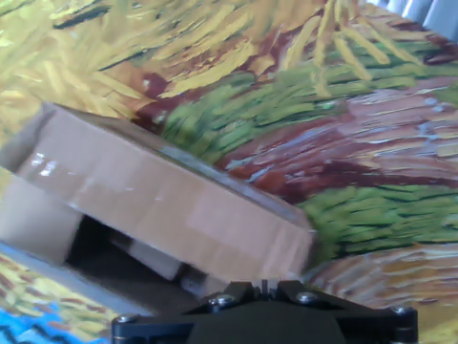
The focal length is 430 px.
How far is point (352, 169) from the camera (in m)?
0.43
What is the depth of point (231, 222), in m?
0.28
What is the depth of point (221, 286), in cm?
29.1
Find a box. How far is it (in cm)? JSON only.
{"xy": [94, 168], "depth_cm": 28.2}
